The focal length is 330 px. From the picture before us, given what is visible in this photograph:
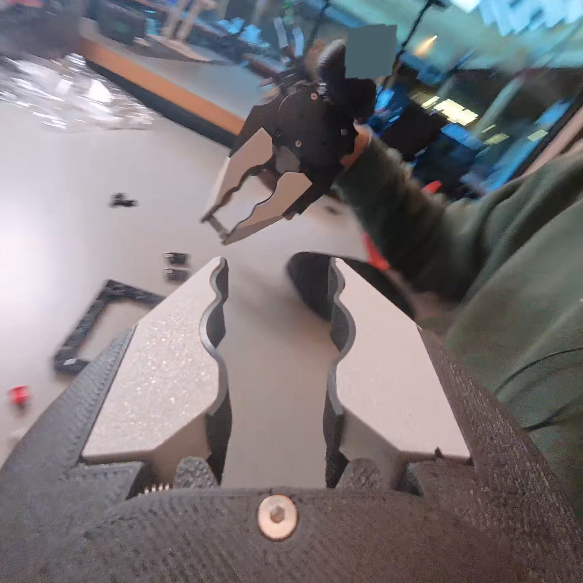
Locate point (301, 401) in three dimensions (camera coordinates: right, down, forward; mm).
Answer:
(8, 89, 265)

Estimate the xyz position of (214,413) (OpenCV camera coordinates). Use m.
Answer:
(-0.017, 0.026, 0.070)

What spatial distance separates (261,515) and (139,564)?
0.018m

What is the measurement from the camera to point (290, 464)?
8.66 inches

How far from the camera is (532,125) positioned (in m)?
4.525

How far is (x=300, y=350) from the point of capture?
12.27 inches

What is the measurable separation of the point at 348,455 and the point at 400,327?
0.038 m

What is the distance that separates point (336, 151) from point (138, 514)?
0.306 meters

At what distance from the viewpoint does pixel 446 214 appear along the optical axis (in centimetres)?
44.2

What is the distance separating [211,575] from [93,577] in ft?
0.051

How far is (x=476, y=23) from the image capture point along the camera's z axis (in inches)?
171.79

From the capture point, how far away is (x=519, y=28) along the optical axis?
4338 mm

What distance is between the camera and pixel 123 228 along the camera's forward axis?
1.091 feet

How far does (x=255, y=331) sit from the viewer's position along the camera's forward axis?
0.303 m

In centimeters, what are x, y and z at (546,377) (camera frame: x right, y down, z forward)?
(17.0, 5.8, 22.7)

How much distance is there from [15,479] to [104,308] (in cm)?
21.6

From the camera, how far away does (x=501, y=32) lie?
438.7cm
